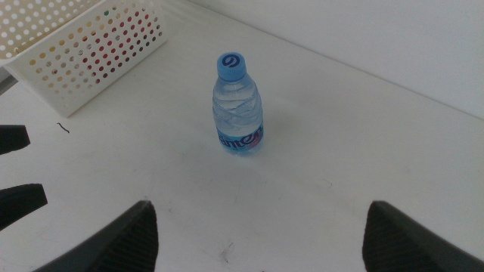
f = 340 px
Q: tcp to the bottle along the approach axis, how far
Report lengths in centimetres.
A: about 28.8 cm
Q: quick check: the bottle left or right of the tool tip
A: left
